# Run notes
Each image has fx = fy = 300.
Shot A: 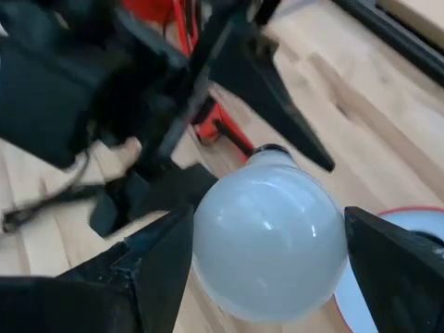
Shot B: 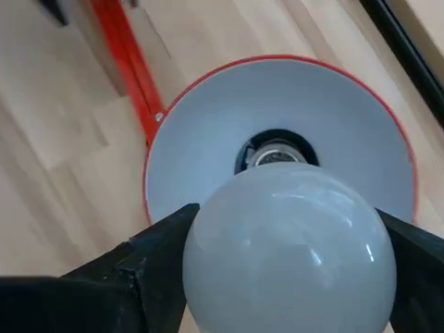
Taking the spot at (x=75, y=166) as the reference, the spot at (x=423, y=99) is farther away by 135 millimetres.
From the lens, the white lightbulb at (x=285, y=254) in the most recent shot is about 70 millimetres away.
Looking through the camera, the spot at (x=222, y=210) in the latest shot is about 80 millimetres away.
